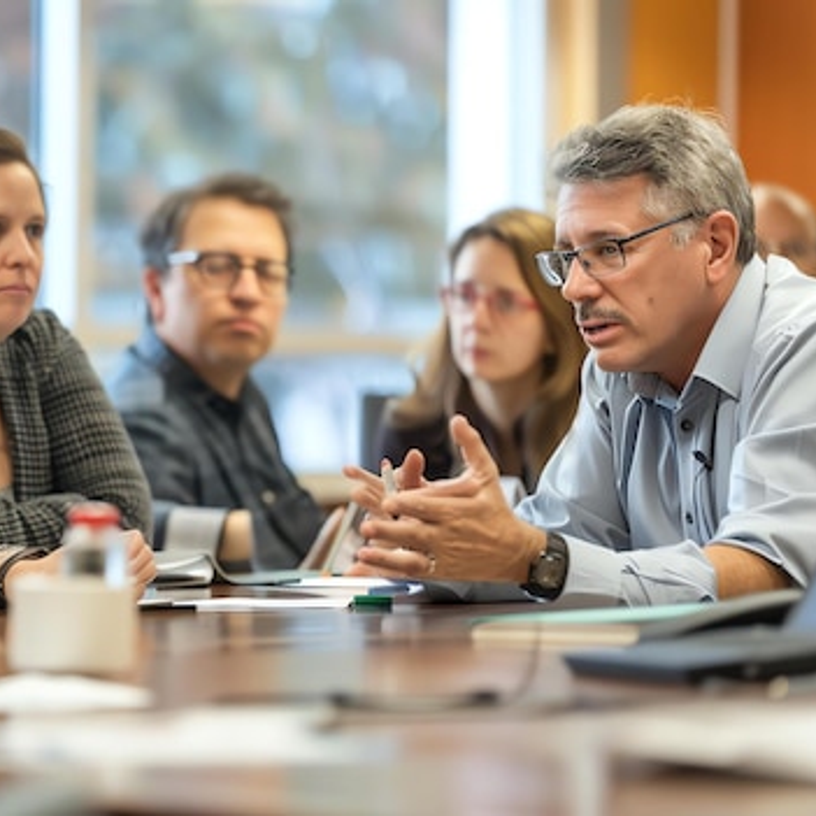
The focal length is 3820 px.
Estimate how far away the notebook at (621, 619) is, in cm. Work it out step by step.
Edges: (471, 636), (791, 611)
True span ≈ 32.9 cm
Span in pixels = √((791 − 471)² + (636 − 611)²) = 321 px
Depth = focal length × true span / span in pixels = 3820 × 32.9 / 321 = 391.5 cm
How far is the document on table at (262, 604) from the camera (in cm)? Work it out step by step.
Edges: (174, 604), (349, 604)
True span ≈ 23.7 cm
Span in pixels = 349 − 174 = 175 px
Depth = focal length × true span / span in pixels = 3820 × 23.7 / 175 = 517.3 cm
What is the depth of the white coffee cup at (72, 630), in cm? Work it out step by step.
Edges: (6, 624), (138, 624)
True span ≈ 11.6 cm
Span in pixels = 138 − 6 = 132 px
Depth = focal length × true span / span in pixels = 3820 × 11.6 / 132 = 335.7 cm
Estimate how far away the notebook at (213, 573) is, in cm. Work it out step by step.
Edges: (156, 571), (314, 573)
True span ≈ 24.7 cm
Span in pixels = √((314 − 156)² + (573 − 571)²) = 158 px
Depth = focal length × true span / span in pixels = 3820 × 24.7 / 158 = 597.2 cm
